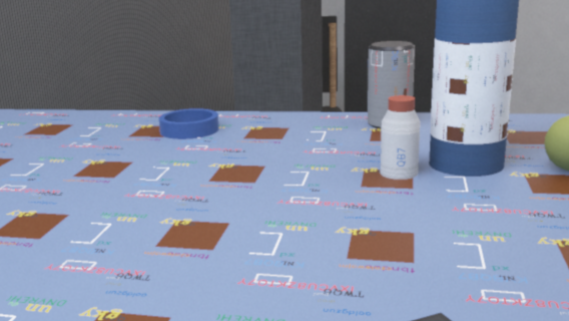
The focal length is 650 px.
Estimate, in the real 3D scene, the distance from the can at x=388, y=76 to the bottle at x=400, y=138.
As the crow flies, the can at x=388, y=76 to the bottle at x=400, y=138 is 214 millimeters.
Taking depth into account, what's the distance between point x=471, y=88 and point x=402, y=141?
A string stretched from point x=471, y=88 to point x=402, y=141 would measure 95 millimeters.
Distance of the can at x=388, y=76 from the lens?
The distance between the lens and the can at x=388, y=76 is 960 millimeters.
How far is it from point x=296, y=233 over to point x=411, y=71?
The actual distance between point x=296, y=233 and point x=411, y=71 is close to 417 millimeters.
Point x=262, y=89 from point x=457, y=182, distance?
From point x=262, y=89 to point x=457, y=182 it is 1229 millimeters.
From the camera's point of view, is the bottle at x=400, y=138 more than 300 millimeters away? True or false?
True.
Point x=402, y=141 is it farther from camera than point x=296, y=233? True or false?
True.
point x=490, y=153 further than 1100 millimeters from cam
True or false?
False.
